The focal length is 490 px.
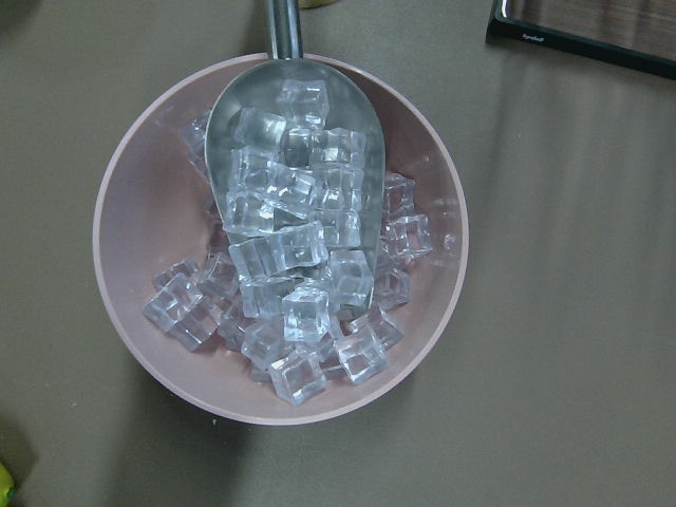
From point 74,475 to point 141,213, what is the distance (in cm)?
19.6

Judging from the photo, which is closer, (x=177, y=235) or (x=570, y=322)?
(x=177, y=235)

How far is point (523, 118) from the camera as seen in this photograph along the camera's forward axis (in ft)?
1.21

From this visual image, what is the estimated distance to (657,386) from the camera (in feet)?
1.17

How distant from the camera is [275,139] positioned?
0.900ft

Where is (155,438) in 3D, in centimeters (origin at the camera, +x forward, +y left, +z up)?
(34.3, 12.9, -13.1)

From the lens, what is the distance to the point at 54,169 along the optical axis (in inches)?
13.98

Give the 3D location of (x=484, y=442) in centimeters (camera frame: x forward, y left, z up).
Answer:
(34.9, -10.3, -13.6)

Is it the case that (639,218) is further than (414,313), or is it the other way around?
(639,218)

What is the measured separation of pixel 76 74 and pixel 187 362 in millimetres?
237

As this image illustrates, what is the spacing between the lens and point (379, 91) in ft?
0.88

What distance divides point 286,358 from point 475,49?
27.0cm

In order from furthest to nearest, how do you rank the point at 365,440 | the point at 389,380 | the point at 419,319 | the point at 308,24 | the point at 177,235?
1. the point at 308,24
2. the point at 365,440
3. the point at 177,235
4. the point at 419,319
5. the point at 389,380

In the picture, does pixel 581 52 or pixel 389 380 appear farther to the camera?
pixel 581 52

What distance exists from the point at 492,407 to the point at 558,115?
22.2 cm

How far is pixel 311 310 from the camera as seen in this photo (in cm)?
26.0

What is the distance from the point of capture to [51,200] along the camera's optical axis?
1.159 feet

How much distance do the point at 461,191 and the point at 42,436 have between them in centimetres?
32.7

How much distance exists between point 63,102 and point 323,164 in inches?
8.74

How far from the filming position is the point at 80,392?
1.128ft

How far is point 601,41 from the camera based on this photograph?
0.36 metres

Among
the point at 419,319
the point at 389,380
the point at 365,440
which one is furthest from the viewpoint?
the point at 365,440

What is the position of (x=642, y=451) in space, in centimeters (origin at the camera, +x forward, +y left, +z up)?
(35.2, -21.9, -14.4)
